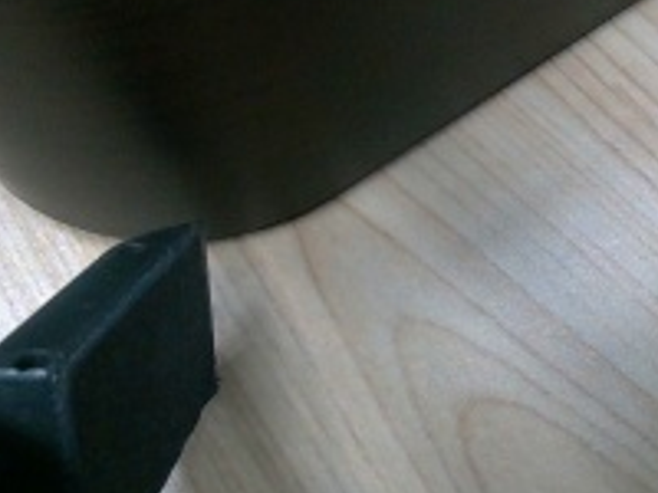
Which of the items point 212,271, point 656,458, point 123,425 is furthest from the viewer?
point 212,271

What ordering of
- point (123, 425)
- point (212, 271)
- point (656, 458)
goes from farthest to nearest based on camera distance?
point (212, 271)
point (656, 458)
point (123, 425)

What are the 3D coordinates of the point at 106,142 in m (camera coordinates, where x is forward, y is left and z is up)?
(0.089, 0.026, 0.012)

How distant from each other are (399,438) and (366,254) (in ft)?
0.093

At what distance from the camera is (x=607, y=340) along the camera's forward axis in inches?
3.91

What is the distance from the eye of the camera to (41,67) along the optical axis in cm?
7.7

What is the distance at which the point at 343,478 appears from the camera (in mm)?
95

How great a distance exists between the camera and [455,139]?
0.385 feet

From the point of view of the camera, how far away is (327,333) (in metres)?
0.105

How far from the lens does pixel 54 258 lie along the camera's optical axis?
116mm

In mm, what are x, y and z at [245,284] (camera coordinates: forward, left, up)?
(110, 12, -6)

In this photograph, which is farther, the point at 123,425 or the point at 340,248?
the point at 340,248

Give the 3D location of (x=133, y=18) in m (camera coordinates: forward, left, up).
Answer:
(0.071, 0.019, 0.022)

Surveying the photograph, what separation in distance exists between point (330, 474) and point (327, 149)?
4.4cm

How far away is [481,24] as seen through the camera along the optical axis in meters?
0.101

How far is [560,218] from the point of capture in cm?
10.9

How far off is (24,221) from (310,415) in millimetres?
57

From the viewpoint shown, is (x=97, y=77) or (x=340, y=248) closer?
(x=97, y=77)

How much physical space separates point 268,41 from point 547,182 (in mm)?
54

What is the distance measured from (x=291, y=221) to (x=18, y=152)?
3.9cm

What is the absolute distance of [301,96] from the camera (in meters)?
0.090

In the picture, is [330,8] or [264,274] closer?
[330,8]

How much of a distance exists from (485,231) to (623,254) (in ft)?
0.070
